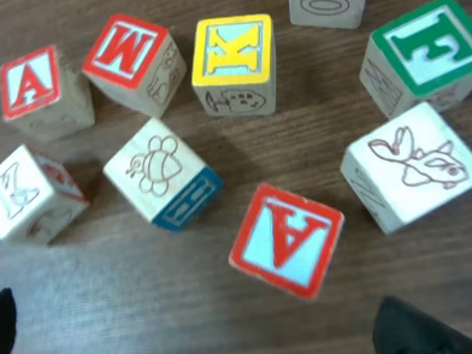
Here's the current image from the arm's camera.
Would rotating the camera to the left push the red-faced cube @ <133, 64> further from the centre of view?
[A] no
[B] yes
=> A
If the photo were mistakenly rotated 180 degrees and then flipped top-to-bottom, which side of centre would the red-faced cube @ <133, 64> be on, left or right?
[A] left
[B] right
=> B
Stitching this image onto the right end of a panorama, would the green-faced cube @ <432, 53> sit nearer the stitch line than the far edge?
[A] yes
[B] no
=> B
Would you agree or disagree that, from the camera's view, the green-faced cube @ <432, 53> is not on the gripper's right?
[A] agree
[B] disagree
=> B
